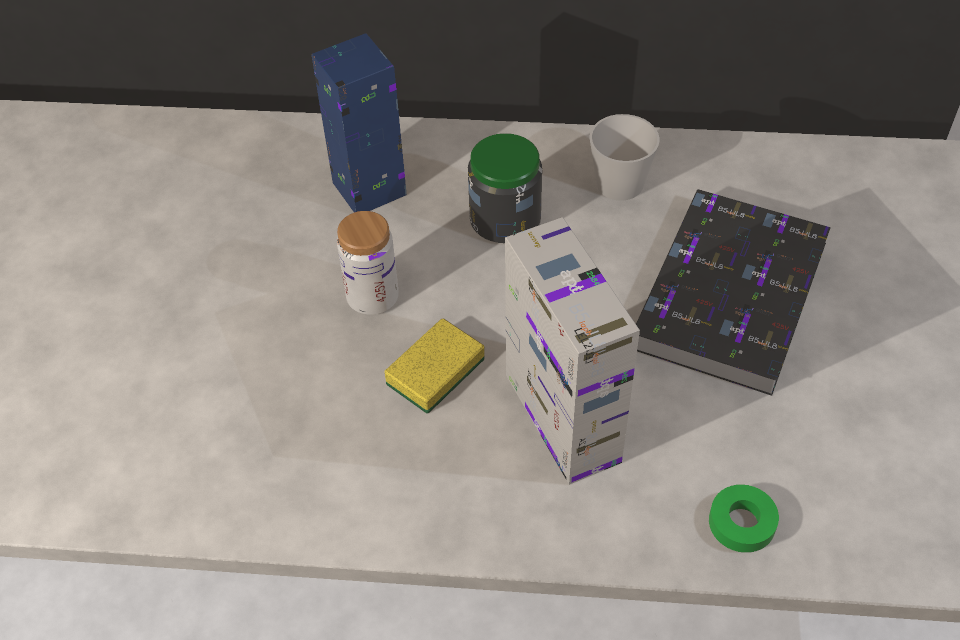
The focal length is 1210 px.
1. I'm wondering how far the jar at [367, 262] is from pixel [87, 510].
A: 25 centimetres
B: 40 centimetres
B
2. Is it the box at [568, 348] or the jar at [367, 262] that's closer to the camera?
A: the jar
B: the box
B
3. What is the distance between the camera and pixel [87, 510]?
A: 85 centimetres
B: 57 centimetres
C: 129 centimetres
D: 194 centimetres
C
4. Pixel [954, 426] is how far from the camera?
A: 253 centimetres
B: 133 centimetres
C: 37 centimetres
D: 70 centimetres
B
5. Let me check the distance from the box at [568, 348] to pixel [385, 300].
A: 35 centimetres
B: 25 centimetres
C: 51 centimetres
A
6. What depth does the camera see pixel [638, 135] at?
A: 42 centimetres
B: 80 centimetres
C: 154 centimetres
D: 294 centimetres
C
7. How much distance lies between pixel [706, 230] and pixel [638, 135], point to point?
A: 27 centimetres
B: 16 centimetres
B
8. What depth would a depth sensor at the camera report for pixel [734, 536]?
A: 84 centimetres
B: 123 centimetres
B
